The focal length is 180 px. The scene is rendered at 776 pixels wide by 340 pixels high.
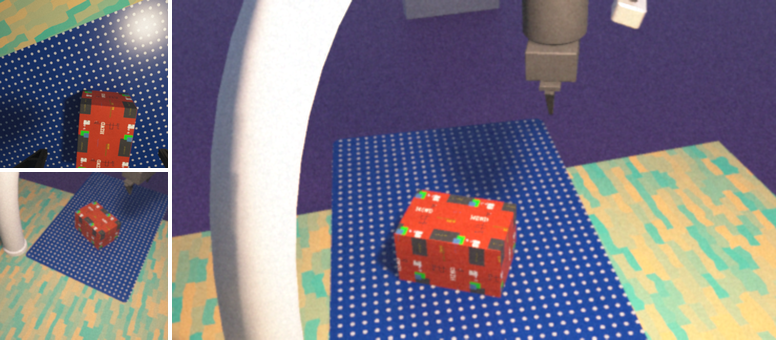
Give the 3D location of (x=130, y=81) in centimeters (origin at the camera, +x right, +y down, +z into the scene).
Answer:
(10.5, -0.4, 40.5)

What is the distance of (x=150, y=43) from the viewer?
380 millimetres

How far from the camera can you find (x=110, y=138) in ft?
1.122

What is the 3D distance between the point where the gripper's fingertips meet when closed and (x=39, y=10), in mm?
345

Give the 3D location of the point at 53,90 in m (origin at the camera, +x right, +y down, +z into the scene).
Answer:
(-0.072, 0.015, 0.420)

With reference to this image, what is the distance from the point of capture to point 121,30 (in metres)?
0.377

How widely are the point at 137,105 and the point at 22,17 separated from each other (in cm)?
32.4

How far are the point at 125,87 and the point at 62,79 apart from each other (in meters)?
0.148

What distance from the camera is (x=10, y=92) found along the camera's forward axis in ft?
1.404

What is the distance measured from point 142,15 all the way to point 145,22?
1.6cm

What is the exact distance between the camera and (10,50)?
0.402 metres

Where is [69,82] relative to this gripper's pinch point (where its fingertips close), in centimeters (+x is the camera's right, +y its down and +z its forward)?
(-4.6, -4.8, 29.5)

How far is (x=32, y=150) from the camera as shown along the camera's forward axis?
46.8 cm

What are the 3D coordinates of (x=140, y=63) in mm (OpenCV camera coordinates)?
(124, -44, 393)

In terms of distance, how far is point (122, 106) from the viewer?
33.0 cm

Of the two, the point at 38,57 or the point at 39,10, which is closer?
the point at 39,10

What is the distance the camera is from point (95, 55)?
0.393 m

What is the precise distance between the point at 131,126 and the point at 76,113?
5.76 inches

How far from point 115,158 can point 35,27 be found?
321mm

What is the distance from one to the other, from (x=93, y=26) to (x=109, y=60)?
0.081 metres

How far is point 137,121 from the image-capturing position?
1.407 feet
